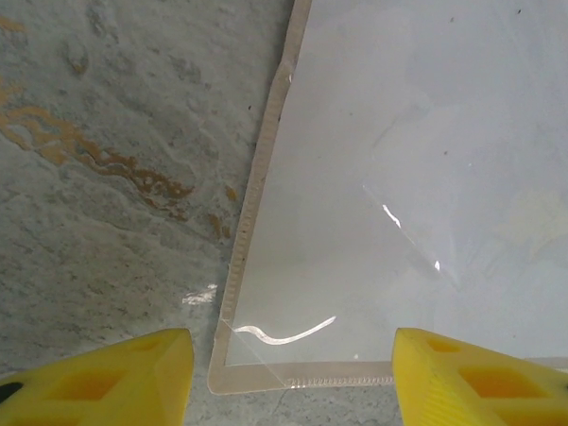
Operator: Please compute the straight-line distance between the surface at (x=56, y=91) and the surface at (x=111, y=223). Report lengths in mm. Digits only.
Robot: 32
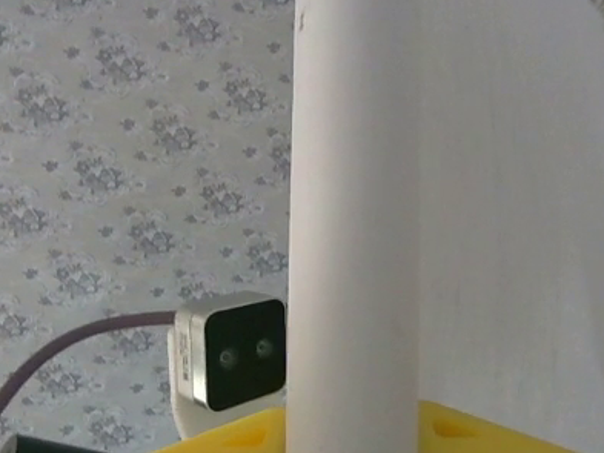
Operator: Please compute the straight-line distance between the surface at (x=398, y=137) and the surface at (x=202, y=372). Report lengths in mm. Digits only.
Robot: 193
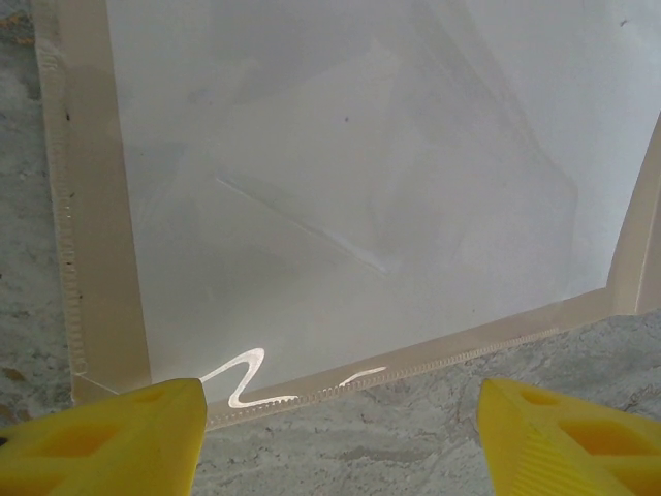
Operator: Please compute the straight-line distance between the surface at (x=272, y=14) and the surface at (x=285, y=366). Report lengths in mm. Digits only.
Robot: 99
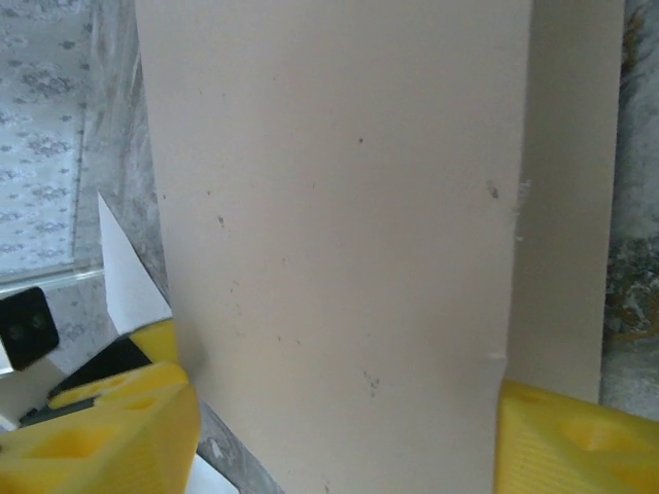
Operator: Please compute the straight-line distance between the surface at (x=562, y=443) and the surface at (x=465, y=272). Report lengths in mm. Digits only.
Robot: 38
